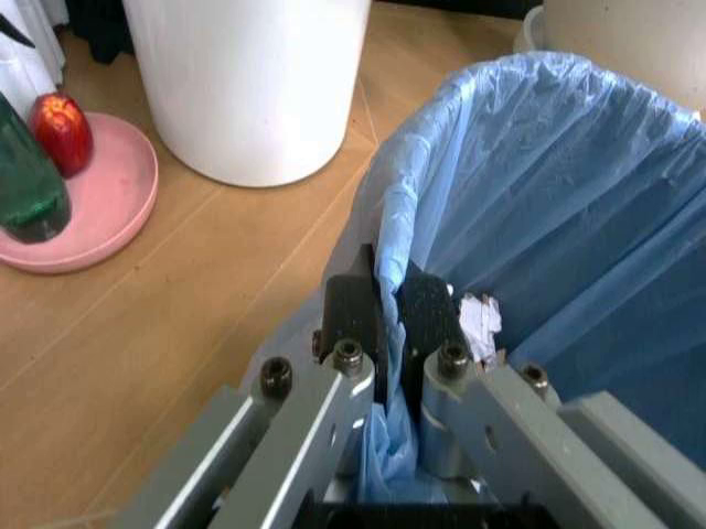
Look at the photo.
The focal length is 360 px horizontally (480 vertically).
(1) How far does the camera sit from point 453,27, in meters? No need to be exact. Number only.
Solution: 0.96
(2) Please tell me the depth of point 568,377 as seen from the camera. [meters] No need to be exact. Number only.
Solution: 0.24
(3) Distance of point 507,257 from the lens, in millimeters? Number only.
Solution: 224
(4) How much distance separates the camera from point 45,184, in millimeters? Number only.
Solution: 426
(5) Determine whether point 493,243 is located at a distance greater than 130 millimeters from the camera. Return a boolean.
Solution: true
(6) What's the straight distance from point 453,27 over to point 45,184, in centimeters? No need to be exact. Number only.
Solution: 93
